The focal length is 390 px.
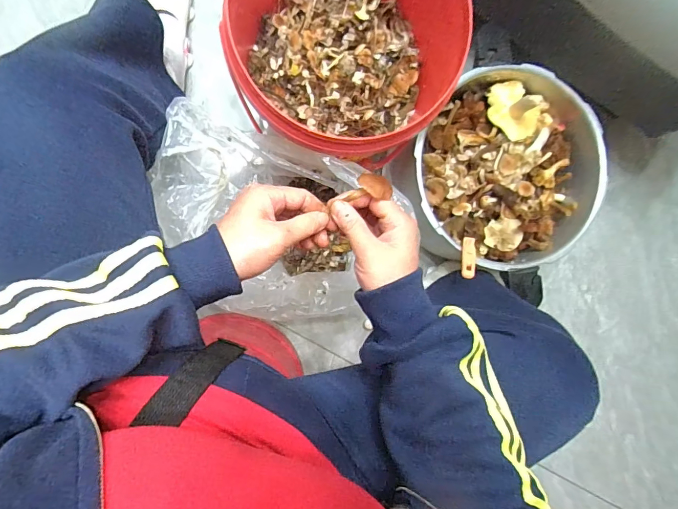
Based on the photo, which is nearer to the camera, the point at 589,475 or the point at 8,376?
the point at 8,376

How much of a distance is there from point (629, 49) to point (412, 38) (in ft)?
1.14

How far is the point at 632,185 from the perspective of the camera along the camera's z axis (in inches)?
33.71

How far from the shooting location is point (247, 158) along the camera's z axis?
2.110 ft

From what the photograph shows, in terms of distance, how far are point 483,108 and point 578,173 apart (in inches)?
8.21

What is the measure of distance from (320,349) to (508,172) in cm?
50.1

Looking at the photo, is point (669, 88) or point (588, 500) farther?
point (588, 500)

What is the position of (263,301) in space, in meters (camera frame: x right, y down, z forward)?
(-0.118, 0.074, 0.611)

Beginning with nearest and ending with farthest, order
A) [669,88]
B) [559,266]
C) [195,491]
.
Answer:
[195,491], [669,88], [559,266]

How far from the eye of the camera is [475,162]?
0.68 metres

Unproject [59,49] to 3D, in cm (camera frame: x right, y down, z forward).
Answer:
(-27.9, -20.4, 38.9)

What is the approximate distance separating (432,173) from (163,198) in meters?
0.44

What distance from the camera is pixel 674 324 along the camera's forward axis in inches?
34.87

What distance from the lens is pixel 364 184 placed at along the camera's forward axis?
0.34 meters

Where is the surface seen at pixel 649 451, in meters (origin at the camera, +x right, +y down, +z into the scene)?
(0.746, 0.473, 0.936)

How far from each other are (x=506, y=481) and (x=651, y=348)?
0.81m

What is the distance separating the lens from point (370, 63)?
66.0 centimetres

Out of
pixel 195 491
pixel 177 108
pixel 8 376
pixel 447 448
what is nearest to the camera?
pixel 195 491

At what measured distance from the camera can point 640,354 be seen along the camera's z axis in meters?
0.89

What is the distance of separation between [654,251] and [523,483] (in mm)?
798

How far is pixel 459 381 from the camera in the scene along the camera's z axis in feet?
1.14

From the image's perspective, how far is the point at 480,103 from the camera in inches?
27.26

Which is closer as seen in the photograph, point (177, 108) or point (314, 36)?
point (177, 108)
